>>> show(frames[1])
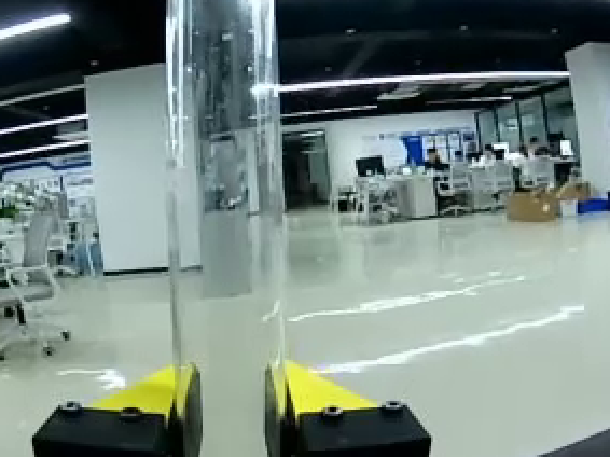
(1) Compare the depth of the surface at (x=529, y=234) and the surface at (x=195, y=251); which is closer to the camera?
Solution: It's the surface at (x=195, y=251).
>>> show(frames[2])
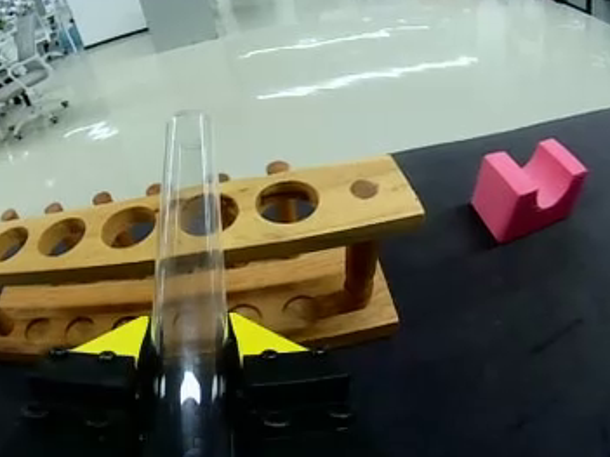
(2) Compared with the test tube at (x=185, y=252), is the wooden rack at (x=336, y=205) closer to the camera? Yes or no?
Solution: no
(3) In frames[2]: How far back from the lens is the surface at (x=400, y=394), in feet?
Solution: Somewhere near 0.5 ft.
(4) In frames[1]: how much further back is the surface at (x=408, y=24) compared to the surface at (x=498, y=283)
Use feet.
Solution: 4.4 ft.
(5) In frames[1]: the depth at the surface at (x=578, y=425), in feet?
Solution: About 4.5 ft from the camera.
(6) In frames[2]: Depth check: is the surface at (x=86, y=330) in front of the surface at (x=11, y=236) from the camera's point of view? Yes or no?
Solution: no
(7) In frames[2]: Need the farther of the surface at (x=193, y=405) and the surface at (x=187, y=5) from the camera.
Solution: The surface at (x=187, y=5).
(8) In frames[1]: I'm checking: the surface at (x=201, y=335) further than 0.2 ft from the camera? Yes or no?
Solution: yes
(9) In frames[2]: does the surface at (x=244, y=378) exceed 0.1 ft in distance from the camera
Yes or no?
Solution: yes
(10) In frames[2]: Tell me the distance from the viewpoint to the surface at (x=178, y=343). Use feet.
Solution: That's 0.3 ft.
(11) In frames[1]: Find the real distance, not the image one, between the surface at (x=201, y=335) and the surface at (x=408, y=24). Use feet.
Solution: About 17.1 ft, straight-line.
